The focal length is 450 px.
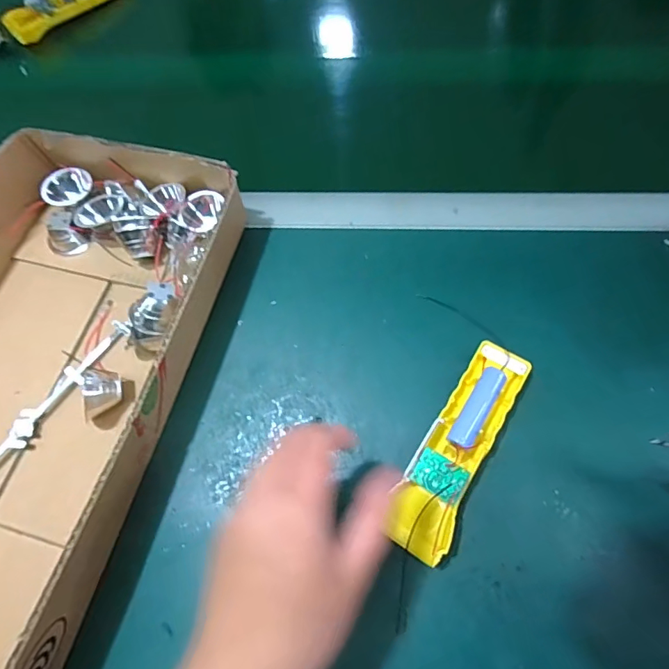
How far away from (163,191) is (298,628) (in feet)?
1.231

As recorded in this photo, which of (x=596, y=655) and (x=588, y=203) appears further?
(x=588, y=203)

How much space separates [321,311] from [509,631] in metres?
0.272

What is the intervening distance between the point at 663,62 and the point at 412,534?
749mm

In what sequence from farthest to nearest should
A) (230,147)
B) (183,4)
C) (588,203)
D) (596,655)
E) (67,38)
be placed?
1. (230,147)
2. (183,4)
3. (67,38)
4. (588,203)
5. (596,655)

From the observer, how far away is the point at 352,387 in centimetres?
38.2

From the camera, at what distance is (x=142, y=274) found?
438mm

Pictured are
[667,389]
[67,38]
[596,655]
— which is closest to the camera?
[596,655]

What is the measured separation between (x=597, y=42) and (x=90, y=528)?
970mm

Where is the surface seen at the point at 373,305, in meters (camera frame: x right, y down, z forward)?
(0.036, -0.028, 0.408)

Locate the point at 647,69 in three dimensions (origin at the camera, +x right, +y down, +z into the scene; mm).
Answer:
(495, -421, 646)

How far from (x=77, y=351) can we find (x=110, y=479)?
0.486ft

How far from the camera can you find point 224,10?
0.971 m

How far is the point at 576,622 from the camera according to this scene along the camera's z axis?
303 mm

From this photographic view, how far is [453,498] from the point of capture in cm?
31.8

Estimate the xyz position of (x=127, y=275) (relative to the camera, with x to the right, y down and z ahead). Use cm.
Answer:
(-19.2, -5.8, 44.0)

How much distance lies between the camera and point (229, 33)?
1.014m

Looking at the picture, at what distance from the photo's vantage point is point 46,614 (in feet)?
0.967

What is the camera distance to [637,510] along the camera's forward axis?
12.90 inches

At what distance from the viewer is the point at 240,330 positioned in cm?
41.3

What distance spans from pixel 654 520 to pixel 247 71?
3.957 feet

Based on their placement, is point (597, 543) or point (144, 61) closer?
point (597, 543)

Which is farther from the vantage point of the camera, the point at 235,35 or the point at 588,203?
the point at 235,35
